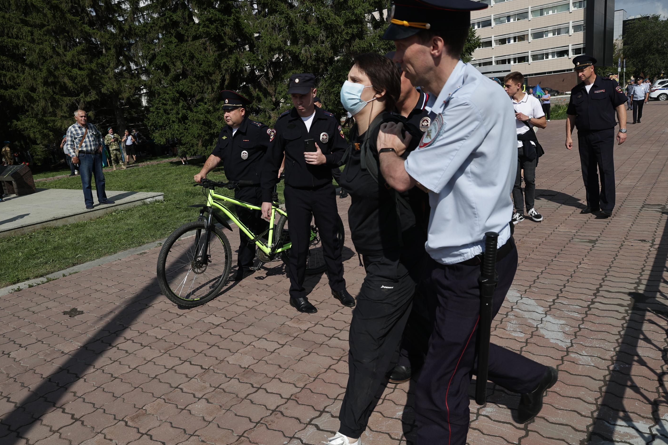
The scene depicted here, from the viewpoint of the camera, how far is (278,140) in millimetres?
4643

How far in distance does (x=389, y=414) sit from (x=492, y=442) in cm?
62

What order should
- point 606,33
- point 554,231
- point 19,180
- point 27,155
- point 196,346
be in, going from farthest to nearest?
point 606,33
point 27,155
point 19,180
point 554,231
point 196,346

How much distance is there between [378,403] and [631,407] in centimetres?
146

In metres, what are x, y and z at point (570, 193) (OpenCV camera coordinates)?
(4.25, -0.52, 9.19)

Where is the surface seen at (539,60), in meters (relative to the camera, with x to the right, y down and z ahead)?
(30.21, -23.92, 75.11)

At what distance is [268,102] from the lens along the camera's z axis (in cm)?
1953

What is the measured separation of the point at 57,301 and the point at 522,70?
3128 inches

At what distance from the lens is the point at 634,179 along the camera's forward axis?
32.7 feet

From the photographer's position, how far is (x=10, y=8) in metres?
27.2

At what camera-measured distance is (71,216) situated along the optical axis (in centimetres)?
1030

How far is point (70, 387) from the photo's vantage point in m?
3.73

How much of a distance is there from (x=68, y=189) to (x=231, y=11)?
29.8 ft

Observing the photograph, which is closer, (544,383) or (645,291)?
(544,383)

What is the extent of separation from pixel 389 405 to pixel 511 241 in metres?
1.54

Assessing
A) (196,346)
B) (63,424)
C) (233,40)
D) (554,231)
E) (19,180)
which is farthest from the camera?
(233,40)

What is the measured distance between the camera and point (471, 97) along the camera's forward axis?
1827 millimetres

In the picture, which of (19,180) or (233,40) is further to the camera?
(233,40)

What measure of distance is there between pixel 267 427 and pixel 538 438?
1.54m

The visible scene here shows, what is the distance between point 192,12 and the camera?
64.8 feet

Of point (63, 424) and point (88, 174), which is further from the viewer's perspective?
point (88, 174)

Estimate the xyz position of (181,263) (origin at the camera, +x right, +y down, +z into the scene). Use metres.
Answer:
(-1.49, 0.41, 4.98)

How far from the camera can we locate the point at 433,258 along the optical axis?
2.15 m
